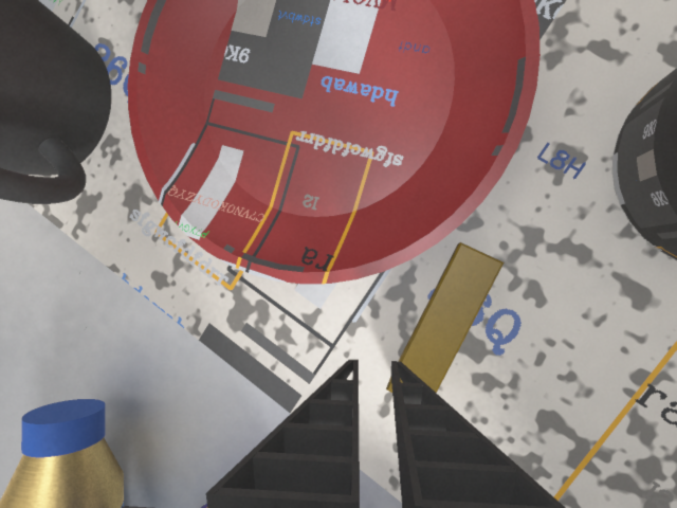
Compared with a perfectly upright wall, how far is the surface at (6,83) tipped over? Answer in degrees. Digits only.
5
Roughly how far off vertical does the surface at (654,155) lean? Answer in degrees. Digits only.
0
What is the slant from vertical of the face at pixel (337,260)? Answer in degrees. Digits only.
52
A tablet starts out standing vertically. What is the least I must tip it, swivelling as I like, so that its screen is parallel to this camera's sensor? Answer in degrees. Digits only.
77
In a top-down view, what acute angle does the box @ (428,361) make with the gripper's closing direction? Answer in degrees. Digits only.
66
